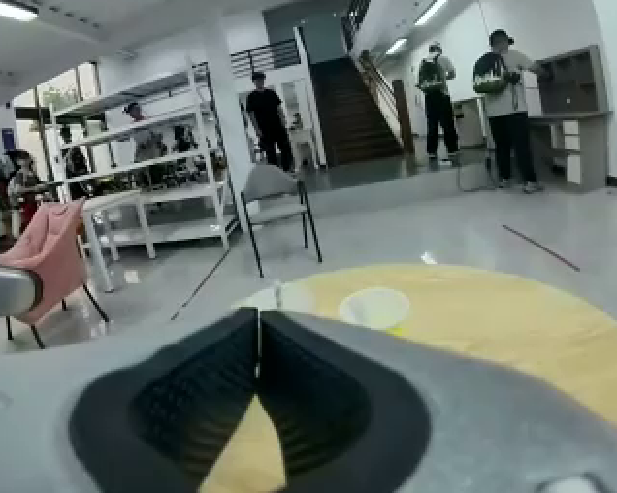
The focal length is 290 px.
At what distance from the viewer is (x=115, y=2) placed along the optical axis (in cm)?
213.8

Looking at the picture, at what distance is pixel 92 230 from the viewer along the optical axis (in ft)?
6.901

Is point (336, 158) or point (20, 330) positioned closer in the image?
point (20, 330)

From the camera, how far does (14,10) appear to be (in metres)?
1.165

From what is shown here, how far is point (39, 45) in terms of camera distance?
7.581 feet

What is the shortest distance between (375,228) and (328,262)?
78.8 centimetres

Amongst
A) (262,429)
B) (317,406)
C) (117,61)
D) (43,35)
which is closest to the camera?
(317,406)

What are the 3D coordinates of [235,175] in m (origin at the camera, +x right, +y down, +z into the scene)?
(-0.845, -0.815, 3.302)

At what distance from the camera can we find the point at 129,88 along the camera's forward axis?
101.41 inches

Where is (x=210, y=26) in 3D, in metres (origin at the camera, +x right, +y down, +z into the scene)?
(-1.087, -2.548, 2.660)

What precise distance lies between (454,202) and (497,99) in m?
1.187

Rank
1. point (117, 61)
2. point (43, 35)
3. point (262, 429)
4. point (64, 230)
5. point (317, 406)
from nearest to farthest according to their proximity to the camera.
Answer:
point (317, 406), point (262, 429), point (64, 230), point (43, 35), point (117, 61)

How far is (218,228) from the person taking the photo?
3217mm

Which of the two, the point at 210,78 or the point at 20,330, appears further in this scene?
the point at 210,78

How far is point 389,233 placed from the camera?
2.766m

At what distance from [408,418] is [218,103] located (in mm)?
3559

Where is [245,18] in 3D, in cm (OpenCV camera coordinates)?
(-110.1, -440.6, 450.7)

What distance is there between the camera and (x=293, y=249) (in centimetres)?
282.6

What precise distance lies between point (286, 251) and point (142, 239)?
177.0cm

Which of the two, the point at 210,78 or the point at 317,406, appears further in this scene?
the point at 210,78

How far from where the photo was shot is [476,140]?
4412 millimetres

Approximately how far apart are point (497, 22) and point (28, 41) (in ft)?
21.433

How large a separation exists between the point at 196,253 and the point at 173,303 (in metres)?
0.994
